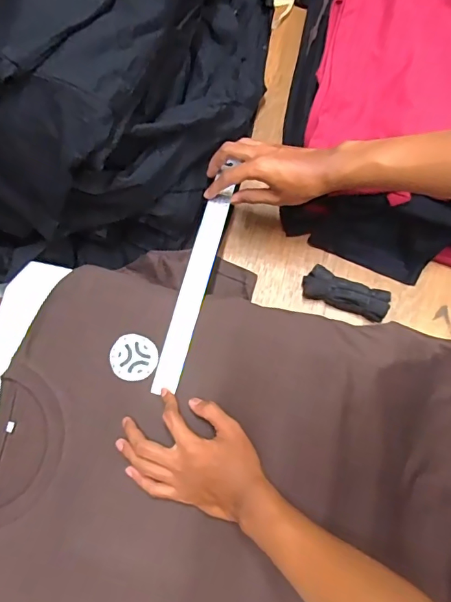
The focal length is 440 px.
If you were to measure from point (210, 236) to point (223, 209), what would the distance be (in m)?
0.041

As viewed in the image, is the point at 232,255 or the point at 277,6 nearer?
the point at 232,255

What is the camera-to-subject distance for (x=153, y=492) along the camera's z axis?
0.491 metres

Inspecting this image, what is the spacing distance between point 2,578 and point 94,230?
1.380 ft

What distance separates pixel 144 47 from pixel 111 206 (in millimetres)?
177

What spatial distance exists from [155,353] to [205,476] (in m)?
0.160

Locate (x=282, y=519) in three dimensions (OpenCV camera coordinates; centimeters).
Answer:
(5.4, 20.9, 41.1)

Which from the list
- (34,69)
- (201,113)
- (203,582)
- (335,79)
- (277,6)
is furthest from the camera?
(277,6)

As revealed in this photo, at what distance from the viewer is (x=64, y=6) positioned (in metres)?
0.426

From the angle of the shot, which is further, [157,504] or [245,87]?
[245,87]

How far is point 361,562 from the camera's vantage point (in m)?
0.357

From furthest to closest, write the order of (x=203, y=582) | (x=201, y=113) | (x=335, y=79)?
1. (x=335, y=79)
2. (x=201, y=113)
3. (x=203, y=582)

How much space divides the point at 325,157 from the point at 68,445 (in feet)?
1.496

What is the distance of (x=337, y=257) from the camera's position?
67.7cm

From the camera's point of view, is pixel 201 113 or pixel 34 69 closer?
pixel 34 69

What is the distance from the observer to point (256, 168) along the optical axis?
52.6cm

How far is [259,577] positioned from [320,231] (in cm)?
46.6

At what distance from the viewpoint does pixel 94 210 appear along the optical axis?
1.797 ft

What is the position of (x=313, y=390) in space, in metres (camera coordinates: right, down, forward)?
(0.109, 0.112, 0.536)

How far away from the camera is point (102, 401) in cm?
53.4

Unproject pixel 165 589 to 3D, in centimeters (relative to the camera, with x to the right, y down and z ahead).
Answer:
(-6.7, 32.3, 48.4)

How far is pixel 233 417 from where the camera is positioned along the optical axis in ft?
1.681

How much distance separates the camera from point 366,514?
50.2 cm
